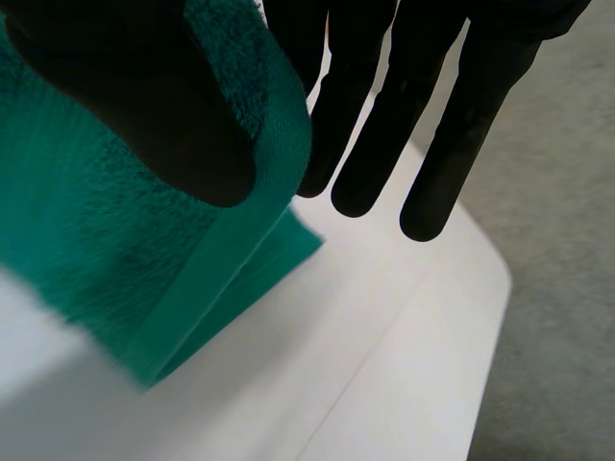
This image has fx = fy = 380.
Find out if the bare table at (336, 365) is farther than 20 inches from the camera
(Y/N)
N
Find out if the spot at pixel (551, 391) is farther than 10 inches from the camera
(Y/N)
Y
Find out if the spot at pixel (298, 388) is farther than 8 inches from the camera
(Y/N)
Y
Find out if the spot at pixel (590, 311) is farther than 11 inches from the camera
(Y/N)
Y
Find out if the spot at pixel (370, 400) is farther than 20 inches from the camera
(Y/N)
N
